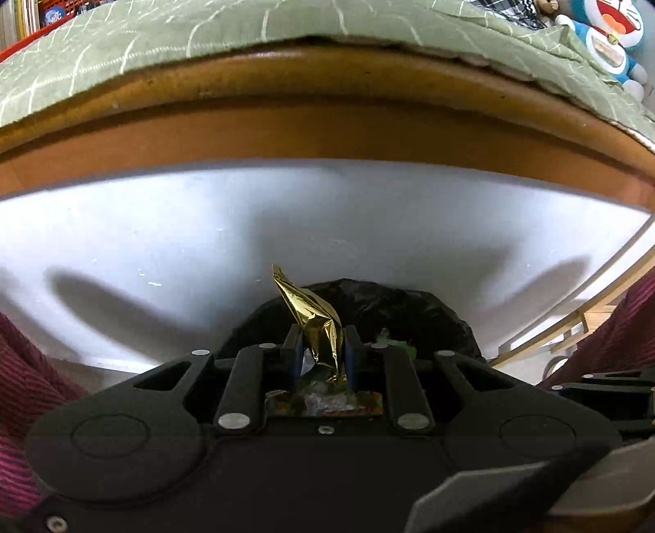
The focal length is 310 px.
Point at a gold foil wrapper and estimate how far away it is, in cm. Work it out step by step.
Position in the image: (317, 317)
Opposite edges: (299, 324), (332, 307)
Size in the image = sqrt((332 - 299)^2 + (324 - 307)^2) = 37 px
Real size ≈ 2.0 cm
Depth = focal length * real size / size in the image = 310 * 2.0 / 37 = 16.8 cm
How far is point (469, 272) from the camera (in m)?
0.316
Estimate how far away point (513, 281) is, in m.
0.350
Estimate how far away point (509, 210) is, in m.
0.238
